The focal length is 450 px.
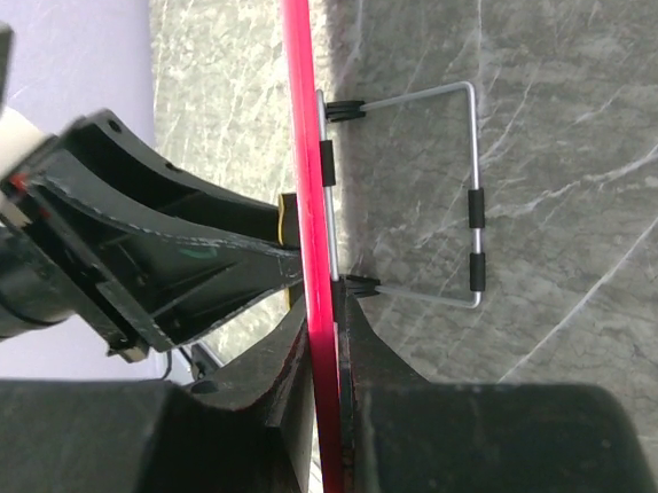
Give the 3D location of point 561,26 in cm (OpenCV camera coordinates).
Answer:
(12.8, -12.1, 24.0)

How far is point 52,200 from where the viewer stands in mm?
173

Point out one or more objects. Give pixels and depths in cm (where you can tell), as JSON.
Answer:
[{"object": "whiteboard", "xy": [305, 146], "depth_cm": 9.7}, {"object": "thin bent silver wire stand", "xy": [474, 193]}, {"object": "grey-green marbled table", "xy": [566, 146], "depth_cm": 24.9}]

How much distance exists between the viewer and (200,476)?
0.136ft

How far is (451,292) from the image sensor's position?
1.079 feet

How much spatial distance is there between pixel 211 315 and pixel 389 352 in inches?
5.99

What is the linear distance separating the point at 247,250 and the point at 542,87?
0.628 feet

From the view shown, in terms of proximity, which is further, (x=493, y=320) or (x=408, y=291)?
(x=408, y=291)

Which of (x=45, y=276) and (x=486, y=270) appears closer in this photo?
(x=45, y=276)

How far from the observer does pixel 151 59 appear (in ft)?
2.31

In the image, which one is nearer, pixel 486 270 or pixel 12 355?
pixel 486 270

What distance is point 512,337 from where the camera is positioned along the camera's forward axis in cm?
29.5

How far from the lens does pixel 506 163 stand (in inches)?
10.96

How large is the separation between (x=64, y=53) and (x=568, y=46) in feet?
2.25

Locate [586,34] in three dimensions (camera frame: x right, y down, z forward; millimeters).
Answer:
(137, -112, 232)

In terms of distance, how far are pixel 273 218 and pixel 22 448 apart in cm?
21.0

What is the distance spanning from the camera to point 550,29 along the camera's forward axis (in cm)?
24.5

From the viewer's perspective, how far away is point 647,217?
0.22 metres
